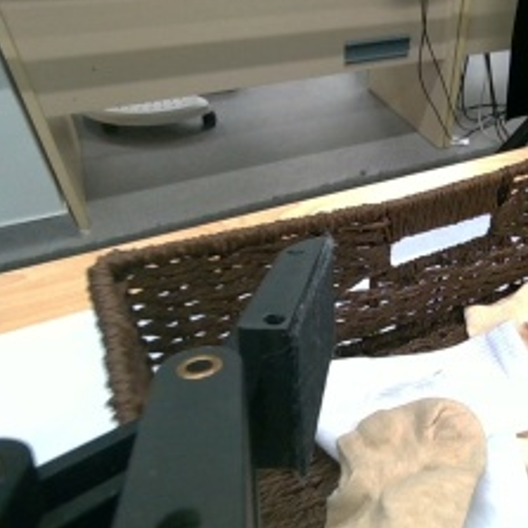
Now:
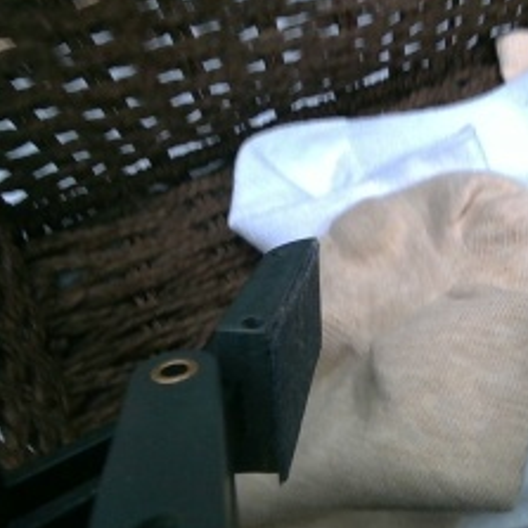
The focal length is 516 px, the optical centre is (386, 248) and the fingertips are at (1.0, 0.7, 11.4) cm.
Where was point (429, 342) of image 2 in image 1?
[410, 490]
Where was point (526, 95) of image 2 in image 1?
[480, 348]
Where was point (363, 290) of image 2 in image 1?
[376, 464]
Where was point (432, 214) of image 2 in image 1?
[416, 421]
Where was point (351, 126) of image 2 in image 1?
[371, 361]
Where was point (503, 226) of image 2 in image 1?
[455, 430]
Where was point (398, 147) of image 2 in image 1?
[399, 379]
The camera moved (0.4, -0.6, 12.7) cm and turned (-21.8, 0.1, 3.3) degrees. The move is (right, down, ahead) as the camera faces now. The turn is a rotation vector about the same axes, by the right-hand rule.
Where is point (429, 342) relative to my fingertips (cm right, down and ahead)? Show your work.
Match in image 1: (410, 490)
Lens distortion: too large to triangulate
Estimated depth: about 11.0 cm
Right of the camera = (x - centre x) * depth / focal length = (429 - 386) * 11.0 / 516 = 0.9 cm
Down from the camera = (y - centre y) * depth / focal length = (342 - 248) * 11.0 / 516 = 2.0 cm
From the fingertips = (right, down, depth) - fingertips = (0.9, 2.0, 11.0) - (1.0, 0.7, 11.4) = (-0.1, 1.3, -0.4) cm
Is that point where the fingertips would close? maybe
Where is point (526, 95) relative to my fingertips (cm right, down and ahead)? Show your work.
Match in image 1: (480, 348)
Lens distortion: small
Without the rotation = (480, 348) rotated by (21.8, -0.1, -3.3) degrees = (479, 144)
Disparity in y = 144 - 95 = 49 px
Pixels from centre = 144 - 248 = -104 px
Depth = (focal length * move down - pixels from centre * move ahead) / disparity = (516 * (-0.6) - (-104) * 12.7) / 49 = (-309.6 - (-1320.8)) / 49 = 1011.2 / 49 = 20.6 cm
Right of the camera = (x - centre x) * depth / focal length = (526 - 386) * 20.6 / 516 = 5.6 cm
Down from the camera = (y - centre y) * depth / focal length = (95 - 248) * 20.6 / 516 = -6.1 cm
From the fingertips = (right, down, depth) - fingertips = (5.6, -6.1, 20.6) - (1.0, 0.7, 11.4) = (4.6, -6.8, 9.2) cm
Is that point where the fingertips would close? no
